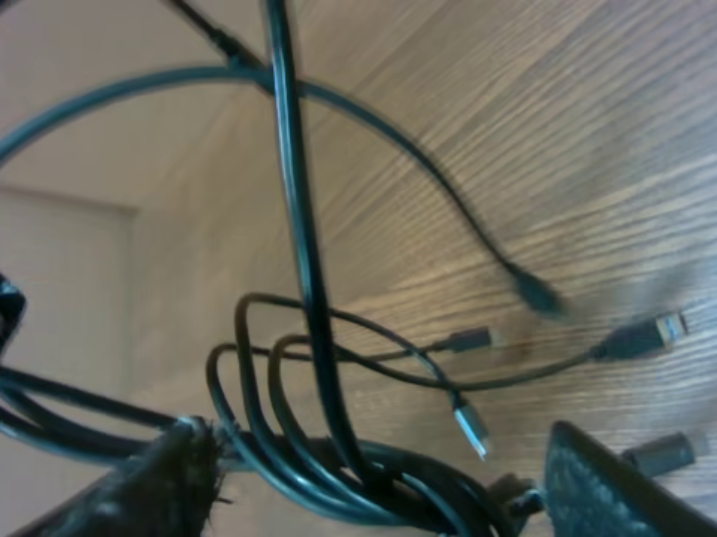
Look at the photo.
distance camera the surface at (106, 309)
Report lengths in centimetres. 98.4 cm
For this photo, is the surface at (88, 284) or the surface at (197, 214) closer to the camera? The surface at (197, 214)
Is the camera more than 190 cm away from the surface at (30, 169)? Nope
For this image, determine the depth of the surface at (399, 354). Report lengths in centimetres. 40.2 cm
Tell me how far it is between the surface at (88, 284) and the surface at (30, 169). Report lengths in centimetres. 23.5 cm
Tell me how far into the scene the surface at (456, 176) sits, measured from the camera. Report lengths in centimetres. 37.1 cm
I want to know how far the surface at (117, 510) is from the camera. Report lengths in centimetres. 6.3 cm
